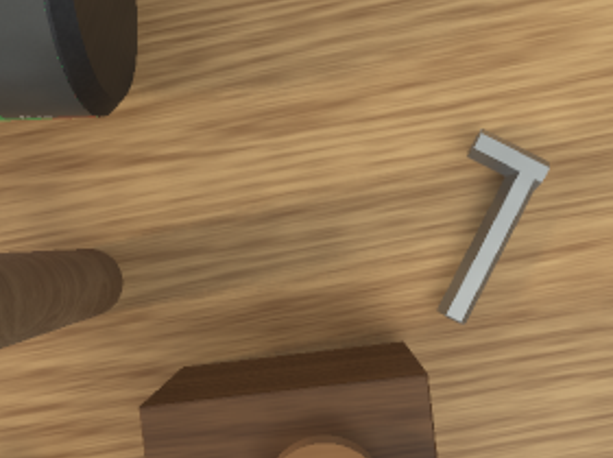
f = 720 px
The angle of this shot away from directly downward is 2°.
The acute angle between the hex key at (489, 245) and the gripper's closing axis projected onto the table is 62°.
